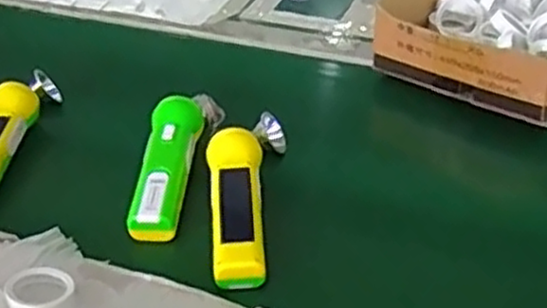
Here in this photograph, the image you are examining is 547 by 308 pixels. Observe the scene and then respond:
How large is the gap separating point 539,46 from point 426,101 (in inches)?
5.34

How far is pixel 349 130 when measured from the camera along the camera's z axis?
796 mm

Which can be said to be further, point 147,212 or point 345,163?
point 345,163

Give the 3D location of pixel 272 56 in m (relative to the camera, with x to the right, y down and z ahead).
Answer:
(-0.001, -0.113, 0.853)

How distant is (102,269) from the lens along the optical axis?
0.60m

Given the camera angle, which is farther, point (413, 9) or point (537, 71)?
point (413, 9)

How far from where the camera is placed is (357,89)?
2.653ft

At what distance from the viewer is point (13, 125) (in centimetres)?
72.3

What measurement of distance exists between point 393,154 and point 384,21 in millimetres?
144

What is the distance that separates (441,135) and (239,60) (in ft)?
0.82

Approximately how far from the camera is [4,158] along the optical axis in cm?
69.8

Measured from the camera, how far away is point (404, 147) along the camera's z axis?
78.5cm

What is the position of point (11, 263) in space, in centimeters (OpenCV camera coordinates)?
(-21.7, 9.1, 60.5)

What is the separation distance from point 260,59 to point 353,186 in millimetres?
191

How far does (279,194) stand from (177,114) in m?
0.14

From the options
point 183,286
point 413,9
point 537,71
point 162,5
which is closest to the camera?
point 183,286

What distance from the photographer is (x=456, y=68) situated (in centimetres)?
71.4

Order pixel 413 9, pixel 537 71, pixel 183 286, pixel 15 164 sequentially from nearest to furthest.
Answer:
pixel 183 286
pixel 537 71
pixel 15 164
pixel 413 9

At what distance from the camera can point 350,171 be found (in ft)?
2.57

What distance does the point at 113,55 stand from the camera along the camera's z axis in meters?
0.87

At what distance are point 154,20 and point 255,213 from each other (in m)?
0.39

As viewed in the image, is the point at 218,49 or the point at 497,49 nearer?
the point at 497,49

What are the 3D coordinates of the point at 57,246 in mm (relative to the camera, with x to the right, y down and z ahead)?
(-183, 79, 619)
